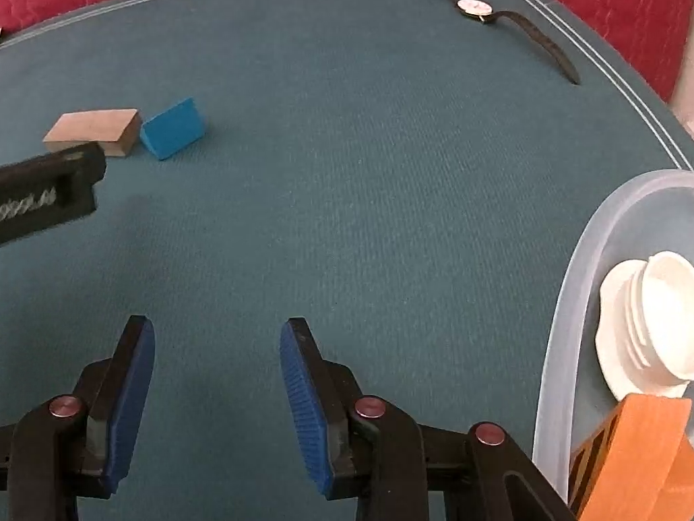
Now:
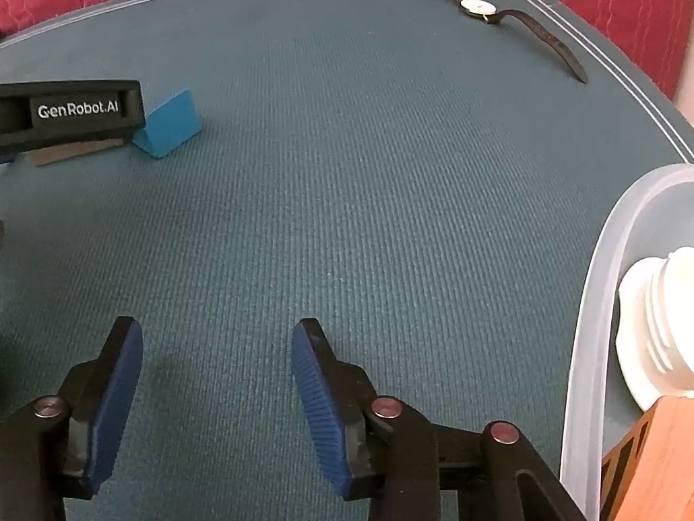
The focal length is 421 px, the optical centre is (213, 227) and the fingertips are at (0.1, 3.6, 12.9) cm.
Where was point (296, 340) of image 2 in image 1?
[283, 340]
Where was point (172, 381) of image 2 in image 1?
[179, 378]
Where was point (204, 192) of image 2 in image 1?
[209, 194]
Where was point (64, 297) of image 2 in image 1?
[78, 296]
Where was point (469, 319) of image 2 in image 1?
[456, 314]
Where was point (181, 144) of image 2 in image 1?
[186, 146]
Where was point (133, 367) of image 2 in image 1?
[147, 365]
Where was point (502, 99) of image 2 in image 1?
[495, 101]
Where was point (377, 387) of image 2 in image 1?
[364, 385]
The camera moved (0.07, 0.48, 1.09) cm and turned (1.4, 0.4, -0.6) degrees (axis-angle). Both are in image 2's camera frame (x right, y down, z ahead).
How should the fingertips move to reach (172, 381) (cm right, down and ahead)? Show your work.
In image 1: (179, 378)
Lens distortion: small
With the camera's turn undone = (179, 378) rotated by (-1.4, -0.4, 0.6) degrees = (174, 389)
Disparity in y = 389 − 381 = 8 px, too small to triangulate
Depth by eye ≈ 13.2 cm
Right of the camera ≈ -1.3 cm
Down from the camera ≈ 5.1 cm
Offset = (right, down, depth) − fingertips = (-1.3, 5.1, 13.2) − (0.1, 3.6, 12.9) = (-1.4, 1.5, 0.3) cm
Would closing now pinch that exact spot? maybe
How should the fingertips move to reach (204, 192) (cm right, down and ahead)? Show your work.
In image 1: (209, 194)
Lens distortion: small
With the camera's turn undone = (209, 194) rotated by (-1.4, -0.4, 0.6) degrees = (206, 204)
Disparity in y = 204 − 192 = 12 px
Pixels from centre = 204 − 227 = -23 px
Depth = (focal length × move down − pixels from centre × move ahead) / disparity = (421 × 0.48 − (-23) × 1.09) / 12 = (202.08 − (-25.07)) / 12 = 227.15 / 12 = 18.9 cm
Right of the camera = (x − centre x) × depth / focal length = (204 − 213) × 18.9 / 421 = -0.4 cm
Down from the camera = (y − centre y) × depth / focal length = (192 − 227) × 18.9 / 421 = -1.6 cm
Offset = (right, down, depth) − fingertips = (-0.4, -1.6, 18.9) − (0.1, 3.6, 12.9) = (-0.5, -5.2, 6.0) cm
Would closing now pinch that exact spot? no
